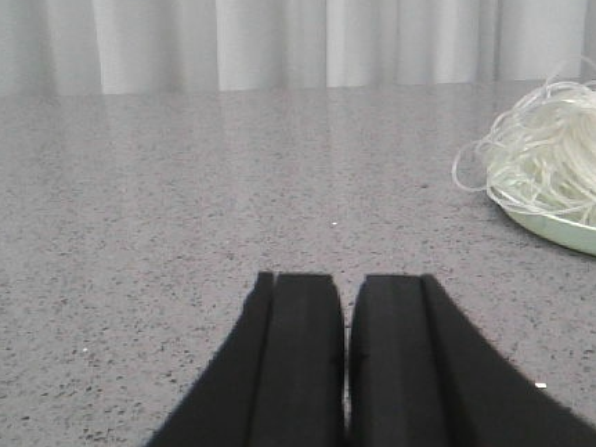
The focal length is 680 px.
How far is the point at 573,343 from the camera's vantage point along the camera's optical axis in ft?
0.952

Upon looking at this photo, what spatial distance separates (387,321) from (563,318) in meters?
0.234

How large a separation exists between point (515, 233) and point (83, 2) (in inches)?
22.40

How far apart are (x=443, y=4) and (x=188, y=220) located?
470 mm

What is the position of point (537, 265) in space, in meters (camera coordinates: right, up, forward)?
(0.127, -0.022, 0.356)

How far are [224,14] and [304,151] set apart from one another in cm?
27.5

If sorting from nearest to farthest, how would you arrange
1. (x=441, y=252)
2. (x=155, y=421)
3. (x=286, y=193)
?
(x=155, y=421)
(x=441, y=252)
(x=286, y=193)

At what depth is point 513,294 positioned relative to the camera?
0.330 meters

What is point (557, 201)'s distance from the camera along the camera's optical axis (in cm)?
36.7

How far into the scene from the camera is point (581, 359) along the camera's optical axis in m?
0.280

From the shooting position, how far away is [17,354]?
0.308 meters

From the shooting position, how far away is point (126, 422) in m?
0.263

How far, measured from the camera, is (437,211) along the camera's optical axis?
0.429 m

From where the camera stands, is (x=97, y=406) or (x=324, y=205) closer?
(x=97, y=406)

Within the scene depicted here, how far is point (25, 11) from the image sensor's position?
0.761 meters

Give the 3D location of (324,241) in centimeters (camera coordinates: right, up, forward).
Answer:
(1.5, -1.0, 39.5)

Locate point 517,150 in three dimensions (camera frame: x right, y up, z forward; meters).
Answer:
(0.132, 0.044, 0.397)

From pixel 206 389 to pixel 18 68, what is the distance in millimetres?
784

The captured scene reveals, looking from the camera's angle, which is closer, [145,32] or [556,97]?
[556,97]

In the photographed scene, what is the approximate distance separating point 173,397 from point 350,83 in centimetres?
57.0

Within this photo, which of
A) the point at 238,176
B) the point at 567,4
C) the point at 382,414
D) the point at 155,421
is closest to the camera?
the point at 382,414

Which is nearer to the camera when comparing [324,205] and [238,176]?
[324,205]

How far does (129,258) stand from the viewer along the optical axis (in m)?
0.390
